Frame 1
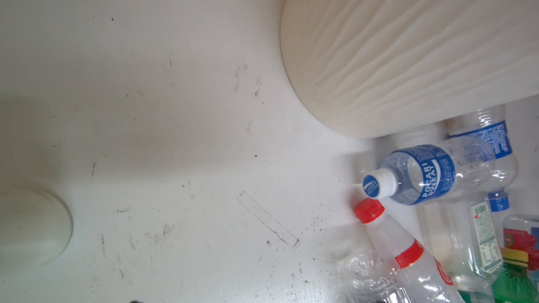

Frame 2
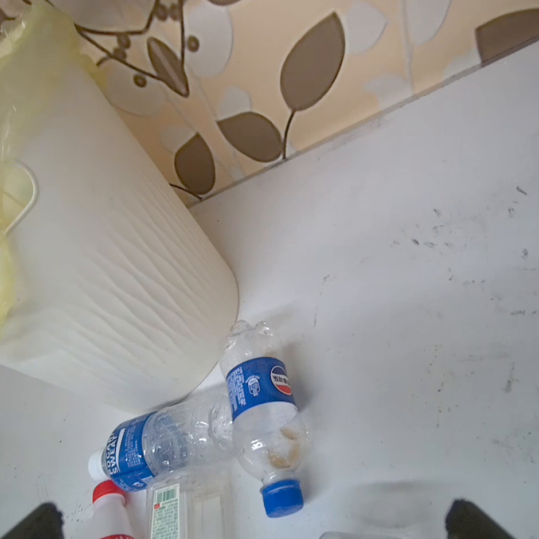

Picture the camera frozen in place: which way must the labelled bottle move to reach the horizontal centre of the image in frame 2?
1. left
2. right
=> 2.
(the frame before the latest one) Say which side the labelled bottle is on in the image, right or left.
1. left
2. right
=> 2.
